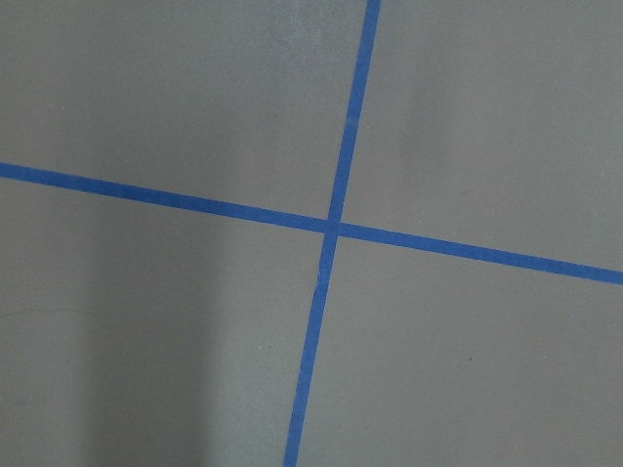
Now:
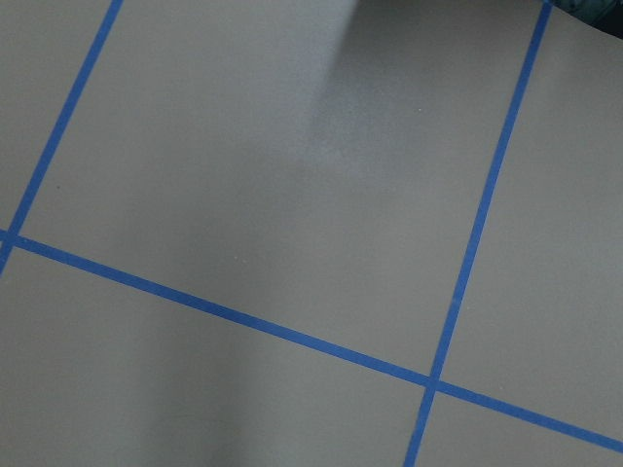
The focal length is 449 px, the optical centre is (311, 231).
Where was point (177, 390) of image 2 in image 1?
[11, 283]
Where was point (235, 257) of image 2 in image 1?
[48, 104]
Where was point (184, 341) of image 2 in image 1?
[6, 223]
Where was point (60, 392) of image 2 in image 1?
out of view
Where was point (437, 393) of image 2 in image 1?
[340, 238]
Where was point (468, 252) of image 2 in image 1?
[362, 53]
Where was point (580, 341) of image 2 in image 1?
[521, 150]
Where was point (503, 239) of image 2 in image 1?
[408, 29]
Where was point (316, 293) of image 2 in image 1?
[167, 136]
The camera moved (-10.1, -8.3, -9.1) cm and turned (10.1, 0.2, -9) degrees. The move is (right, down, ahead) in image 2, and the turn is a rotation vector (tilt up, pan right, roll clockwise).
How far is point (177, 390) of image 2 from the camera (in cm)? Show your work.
In image 1: (11, 283)
Lens distortion: small
Without the rotation = (11, 283) rotated by (-10.1, -0.2, 9) degrees = (-10, 316)
Parallax in x = -10 - 177 = -187 px
Pixels from centre = -10 - 311 = -321 px
Depth = (focal length * move right - pixels from centre * move ahead) / parallax = (449 * (-10.1) - (-321) * (-9.1)) / (-187) = (-4534.9 - 2921.1) / (-187) = -7456 / (-187) = 39.9 cm
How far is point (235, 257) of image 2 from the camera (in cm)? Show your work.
In image 1: (48, 104)
Lens distortion: small
Without the rotation = (48, 104) rotated by (-10.1, -0.2, 9) degrees = (73, 148)
Parallax in x = 73 - 235 = -162 px
Pixels from centre = 73 - 311 = -238 px
Depth = (focal length * move right - pixels from centre * move ahead) / parallax = (449 * (-10.1) - (-238) * (-9.1)) / (-162) = (-4534.9 - 2165.8) / (-162) = -6700.7 / (-162) = 41.4 cm
